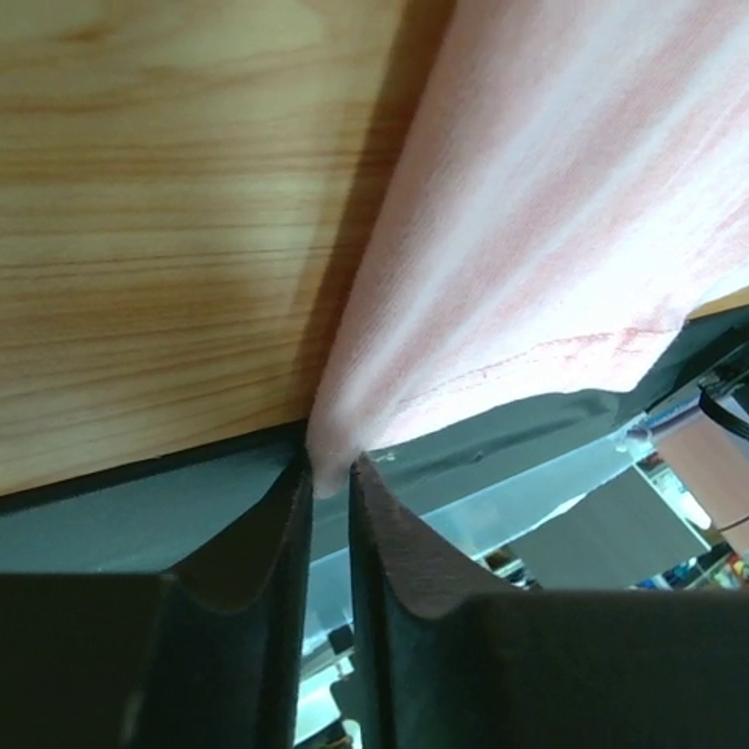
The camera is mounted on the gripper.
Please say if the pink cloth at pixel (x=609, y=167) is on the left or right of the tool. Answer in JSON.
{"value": "right"}
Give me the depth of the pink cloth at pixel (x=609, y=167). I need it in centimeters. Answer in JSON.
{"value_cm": 8.8}
